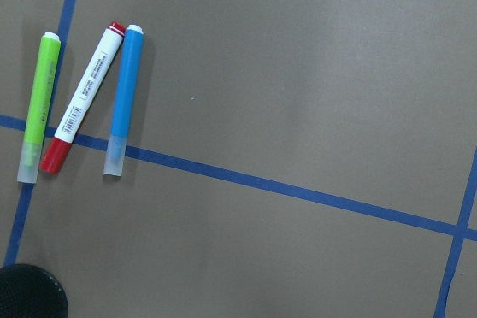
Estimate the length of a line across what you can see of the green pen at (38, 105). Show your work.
Real size ≈ 13.2 cm
Edges: (25, 182), (52, 33)
Apparent size = sqrt((52 - 25)^2 + (182 - 33)^2) = 151 px
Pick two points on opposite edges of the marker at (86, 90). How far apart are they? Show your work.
Real size ≈ 14.2 cm
Edges: (47, 171), (118, 24)
Apparent size = sqrt((118 - 47)^2 + (171 - 24)^2) = 163 px
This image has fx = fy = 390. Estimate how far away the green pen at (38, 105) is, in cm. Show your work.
Distance = focal length * real size / apparent size = 390 * 13.2 / 151 = 34.1 cm
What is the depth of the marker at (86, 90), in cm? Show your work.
Distance = focal length * real size / apparent size = 390 * 14.2 / 163 = 34.0 cm
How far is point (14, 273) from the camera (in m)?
0.327
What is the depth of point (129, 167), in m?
0.356
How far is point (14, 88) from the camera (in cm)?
35.2
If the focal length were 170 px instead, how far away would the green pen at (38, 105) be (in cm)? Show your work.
Distance = focal length * real size / apparent size = 170 * 13.2 / 151 = 14.9 cm
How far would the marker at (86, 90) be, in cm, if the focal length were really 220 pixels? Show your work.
Distance = focal length * real size / apparent size = 220 * 14.2 / 163 = 19.2 cm
